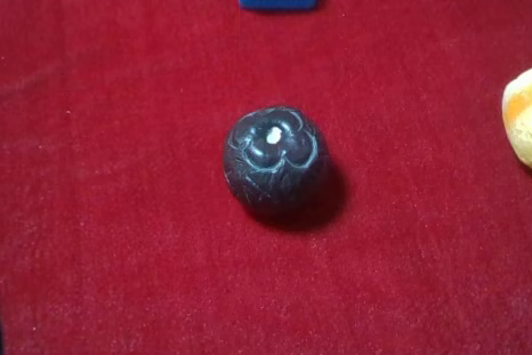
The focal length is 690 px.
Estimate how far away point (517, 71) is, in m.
0.446
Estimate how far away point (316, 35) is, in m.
0.469
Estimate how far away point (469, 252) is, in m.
0.382
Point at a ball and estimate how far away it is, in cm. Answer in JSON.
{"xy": [276, 162], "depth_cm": 36.0}
